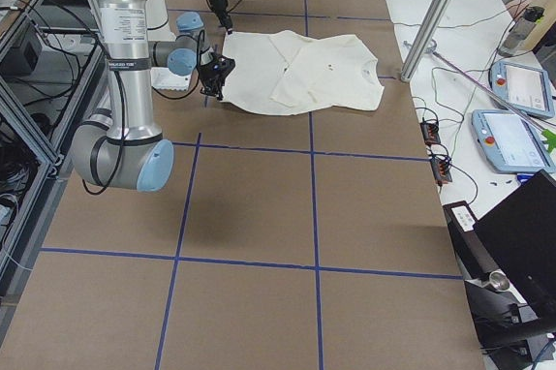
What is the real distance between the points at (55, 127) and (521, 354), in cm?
240.1
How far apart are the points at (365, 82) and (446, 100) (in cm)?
39.2
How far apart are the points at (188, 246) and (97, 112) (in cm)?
45.1
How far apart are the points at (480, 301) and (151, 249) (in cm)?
95.1
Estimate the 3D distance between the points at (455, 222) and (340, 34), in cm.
92.4
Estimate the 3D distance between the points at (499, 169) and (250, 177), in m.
0.915
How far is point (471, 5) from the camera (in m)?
1.947
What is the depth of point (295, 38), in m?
1.599
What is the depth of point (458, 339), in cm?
90.4
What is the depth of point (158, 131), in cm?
76.3
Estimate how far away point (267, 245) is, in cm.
104.5
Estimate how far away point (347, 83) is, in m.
1.440
